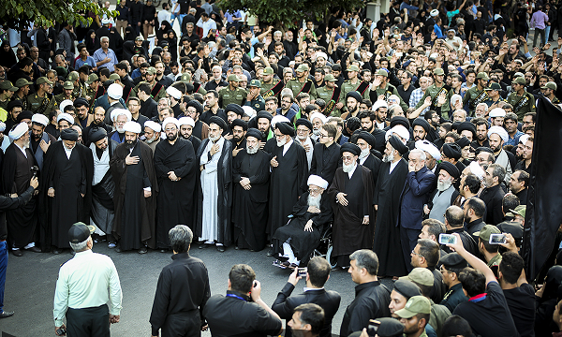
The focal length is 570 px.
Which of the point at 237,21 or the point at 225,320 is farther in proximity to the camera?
the point at 237,21

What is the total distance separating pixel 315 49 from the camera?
51.6 feet

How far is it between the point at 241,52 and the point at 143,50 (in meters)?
3.60

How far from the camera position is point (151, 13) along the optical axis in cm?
1950

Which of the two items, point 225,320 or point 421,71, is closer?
point 225,320

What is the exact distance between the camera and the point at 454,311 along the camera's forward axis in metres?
4.59

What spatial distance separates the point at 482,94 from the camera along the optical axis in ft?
39.9

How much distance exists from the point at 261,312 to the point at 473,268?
182cm

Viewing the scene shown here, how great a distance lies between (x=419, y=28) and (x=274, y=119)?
14203mm

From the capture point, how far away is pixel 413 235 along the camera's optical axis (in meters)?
7.37

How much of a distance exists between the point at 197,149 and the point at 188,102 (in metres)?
1.44

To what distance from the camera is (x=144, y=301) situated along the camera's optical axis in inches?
274

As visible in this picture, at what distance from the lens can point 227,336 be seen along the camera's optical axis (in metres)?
4.43

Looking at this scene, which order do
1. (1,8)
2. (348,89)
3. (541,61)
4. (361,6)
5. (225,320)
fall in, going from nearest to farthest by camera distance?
1. (225,320)
2. (1,8)
3. (348,89)
4. (541,61)
5. (361,6)

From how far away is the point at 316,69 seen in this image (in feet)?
41.0

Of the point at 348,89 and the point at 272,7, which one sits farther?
the point at 272,7

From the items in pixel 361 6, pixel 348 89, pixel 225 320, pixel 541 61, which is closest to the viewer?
pixel 225 320

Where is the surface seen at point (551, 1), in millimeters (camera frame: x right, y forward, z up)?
(12563, 26562, 7773)

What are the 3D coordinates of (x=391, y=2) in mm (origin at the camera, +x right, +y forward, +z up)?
(5141, 26688, 7766)

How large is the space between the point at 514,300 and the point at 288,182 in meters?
4.22

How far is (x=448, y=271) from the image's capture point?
4918mm

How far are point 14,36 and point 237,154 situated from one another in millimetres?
10833

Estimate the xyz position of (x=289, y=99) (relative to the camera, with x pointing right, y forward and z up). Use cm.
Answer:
(16, 1030, 124)
